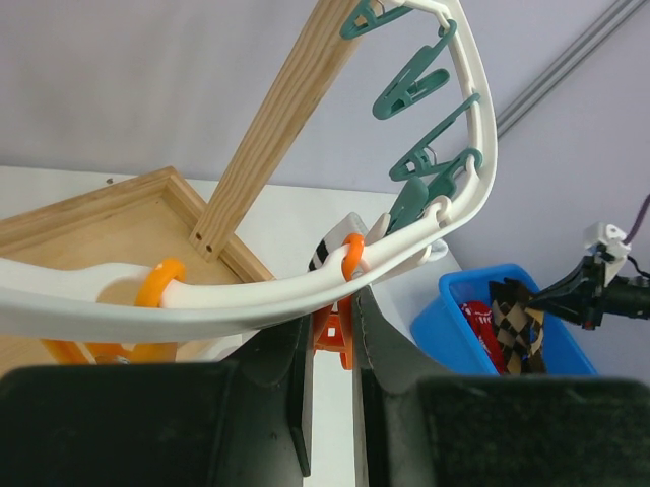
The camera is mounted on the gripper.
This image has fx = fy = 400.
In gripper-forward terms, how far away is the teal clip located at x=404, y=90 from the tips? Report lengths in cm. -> 16.2 centimeters
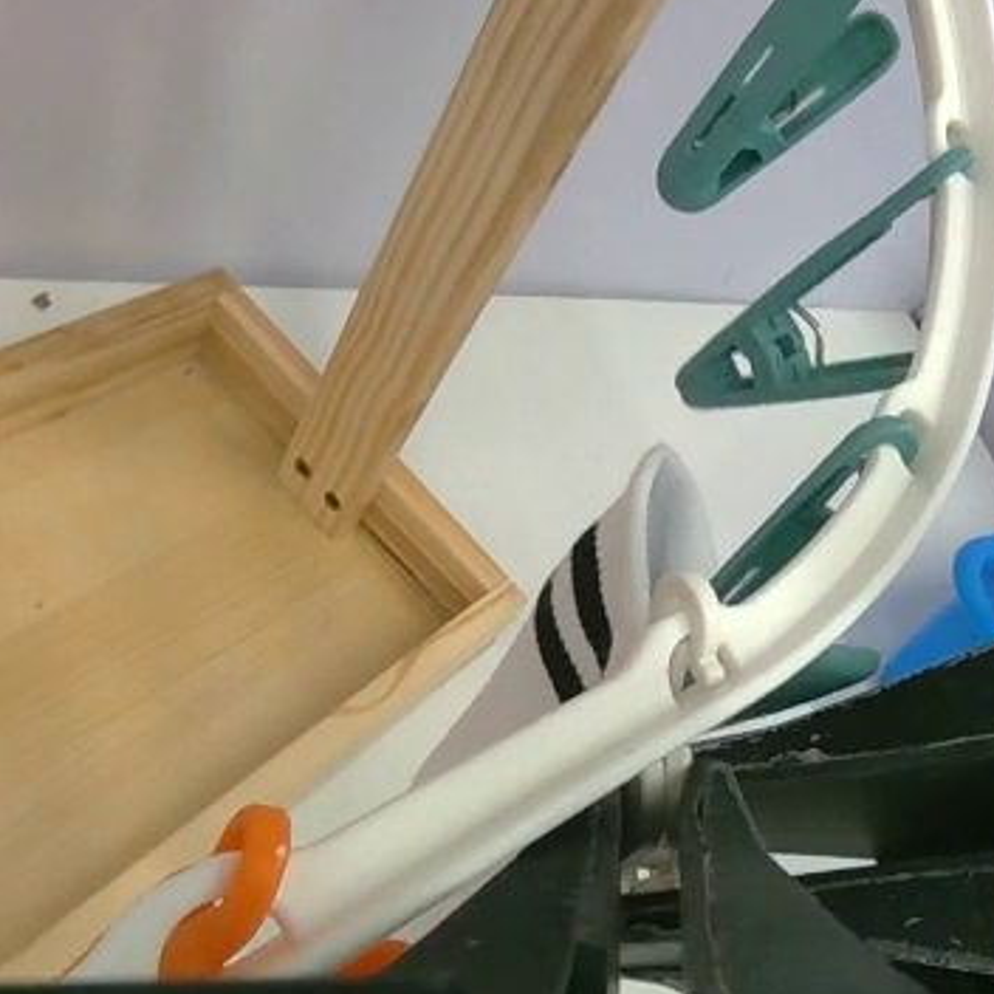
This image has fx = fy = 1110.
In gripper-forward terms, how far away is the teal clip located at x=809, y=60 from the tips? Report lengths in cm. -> 14.6 centimeters
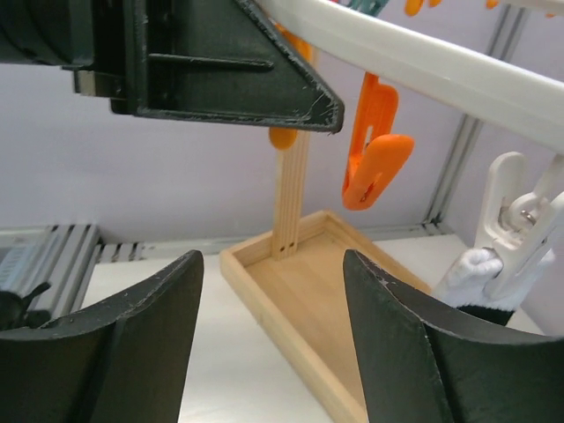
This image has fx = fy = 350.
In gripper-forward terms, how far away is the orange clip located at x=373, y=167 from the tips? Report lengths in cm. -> 2.0 centimeters
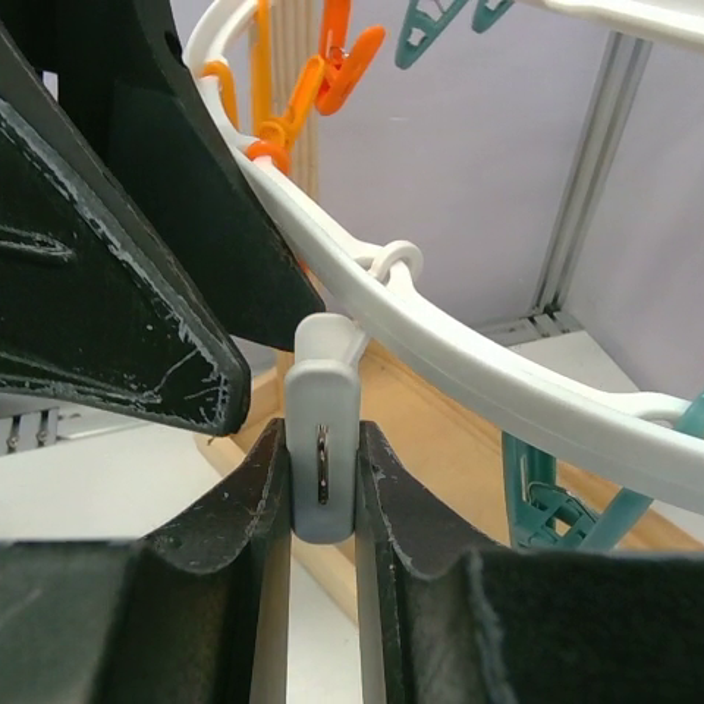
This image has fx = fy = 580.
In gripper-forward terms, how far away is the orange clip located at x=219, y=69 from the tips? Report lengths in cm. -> 7.7 centimeters
